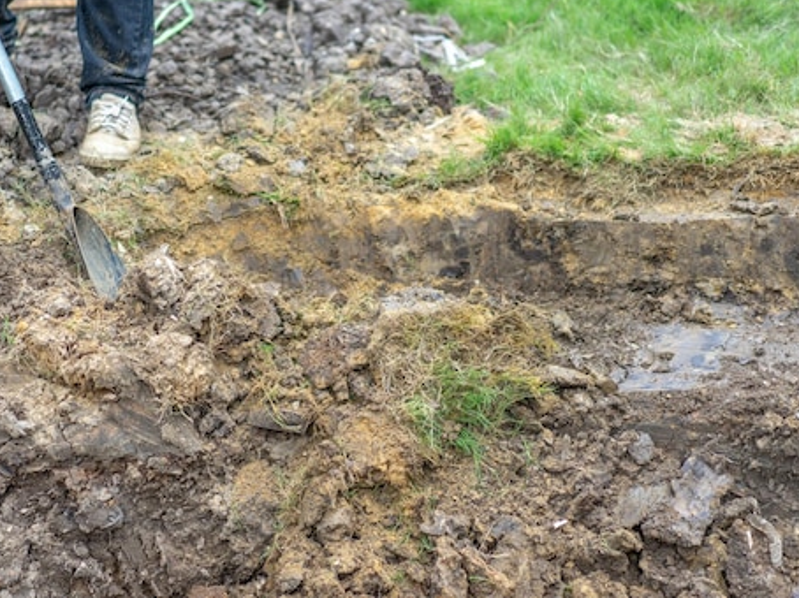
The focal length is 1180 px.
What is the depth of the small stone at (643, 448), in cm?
293.2
